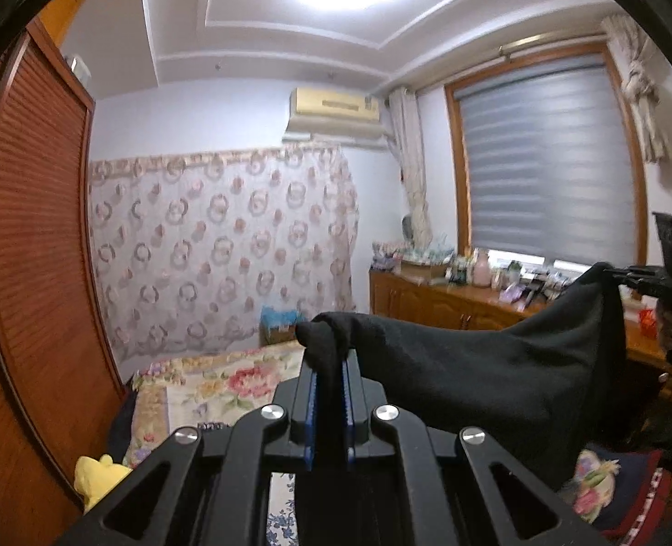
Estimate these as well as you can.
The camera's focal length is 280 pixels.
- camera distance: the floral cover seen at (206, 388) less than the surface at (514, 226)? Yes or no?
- Yes
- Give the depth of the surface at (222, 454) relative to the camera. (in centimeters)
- Approximately 6.1 centimeters
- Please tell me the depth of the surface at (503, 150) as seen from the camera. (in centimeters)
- Approximately 168.0 centimeters
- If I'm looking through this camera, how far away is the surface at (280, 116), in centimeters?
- Approximately 206.3 centimeters
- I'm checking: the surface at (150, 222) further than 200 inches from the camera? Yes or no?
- No
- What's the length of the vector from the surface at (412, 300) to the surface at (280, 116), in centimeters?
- Approximately 186.5 centimeters
